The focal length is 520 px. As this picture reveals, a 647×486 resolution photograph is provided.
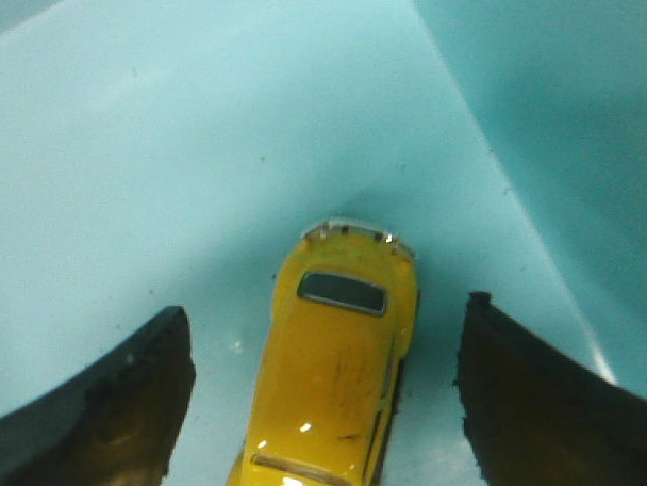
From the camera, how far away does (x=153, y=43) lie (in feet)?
0.675

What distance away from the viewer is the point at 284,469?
0.145 m

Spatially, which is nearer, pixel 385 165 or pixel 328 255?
pixel 328 255

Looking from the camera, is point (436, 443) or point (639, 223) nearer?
point (639, 223)

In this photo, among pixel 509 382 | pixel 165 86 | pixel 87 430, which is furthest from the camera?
pixel 165 86

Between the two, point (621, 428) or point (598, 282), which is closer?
point (621, 428)

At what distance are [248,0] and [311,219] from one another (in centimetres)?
9.1

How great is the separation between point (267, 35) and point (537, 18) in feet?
0.359

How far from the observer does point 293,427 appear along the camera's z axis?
0.477 ft

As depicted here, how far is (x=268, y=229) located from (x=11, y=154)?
108mm

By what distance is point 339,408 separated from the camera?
145 millimetres

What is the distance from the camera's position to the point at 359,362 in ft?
0.485

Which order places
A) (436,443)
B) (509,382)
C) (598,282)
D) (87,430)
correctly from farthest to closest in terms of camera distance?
(436,443)
(598,282)
(509,382)
(87,430)

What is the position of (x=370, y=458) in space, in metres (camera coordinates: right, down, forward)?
(0.013, 0.059, 0.148)

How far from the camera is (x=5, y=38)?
209 mm

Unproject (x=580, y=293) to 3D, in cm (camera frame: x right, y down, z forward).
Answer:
(8.3, 1.6, 17.2)

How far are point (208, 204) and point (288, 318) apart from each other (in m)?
0.066

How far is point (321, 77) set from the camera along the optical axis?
198 millimetres

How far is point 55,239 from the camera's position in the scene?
0.661ft

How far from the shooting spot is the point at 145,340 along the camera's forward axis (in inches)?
3.58

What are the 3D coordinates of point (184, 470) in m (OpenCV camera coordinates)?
(-0.048, 0.079, 0.188)

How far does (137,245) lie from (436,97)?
0.124 m
